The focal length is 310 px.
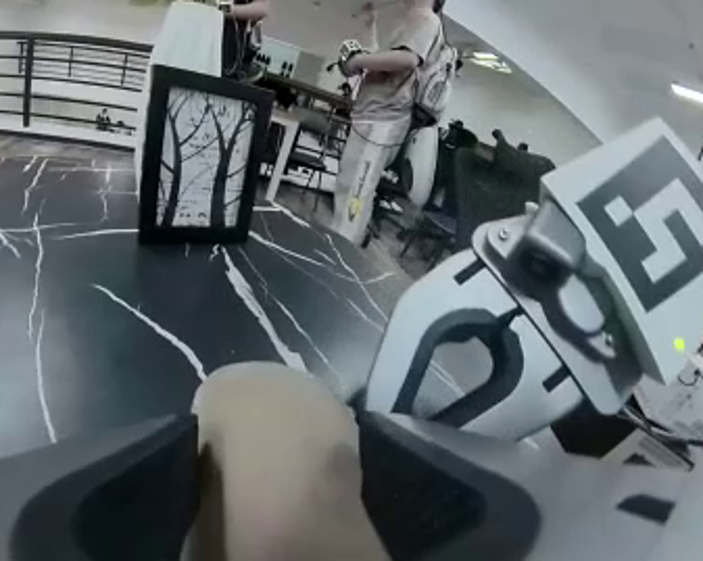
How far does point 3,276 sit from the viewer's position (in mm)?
136

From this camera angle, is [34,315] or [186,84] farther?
[186,84]

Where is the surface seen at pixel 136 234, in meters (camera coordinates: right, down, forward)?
(-0.200, -0.043, 0.247)

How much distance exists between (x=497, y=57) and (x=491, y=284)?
14.645 ft

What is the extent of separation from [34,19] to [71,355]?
4.95 metres

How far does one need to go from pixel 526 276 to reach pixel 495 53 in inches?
170.97

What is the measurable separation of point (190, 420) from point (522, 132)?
520.2cm

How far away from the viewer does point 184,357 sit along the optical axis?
0.17 metres

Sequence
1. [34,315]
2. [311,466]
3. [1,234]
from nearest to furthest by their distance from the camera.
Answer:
[311,466] < [34,315] < [1,234]

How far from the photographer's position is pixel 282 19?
10.295ft

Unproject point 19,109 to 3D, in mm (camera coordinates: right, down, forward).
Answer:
(-3106, -1700, 1707)

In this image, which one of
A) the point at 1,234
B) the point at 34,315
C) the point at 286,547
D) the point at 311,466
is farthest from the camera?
the point at 1,234

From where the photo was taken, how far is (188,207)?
0.26 metres

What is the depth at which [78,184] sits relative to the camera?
0.883 ft

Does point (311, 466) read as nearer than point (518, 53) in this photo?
Yes

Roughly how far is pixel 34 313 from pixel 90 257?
0.248 feet

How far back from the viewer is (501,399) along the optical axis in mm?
140

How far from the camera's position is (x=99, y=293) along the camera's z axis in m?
0.17

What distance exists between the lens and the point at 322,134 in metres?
2.86

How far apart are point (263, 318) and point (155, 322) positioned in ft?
0.27

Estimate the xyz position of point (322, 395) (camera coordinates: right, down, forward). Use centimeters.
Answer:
(-1.0, 4.5, 11.9)

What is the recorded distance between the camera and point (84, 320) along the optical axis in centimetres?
15.2

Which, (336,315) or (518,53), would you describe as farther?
(518,53)
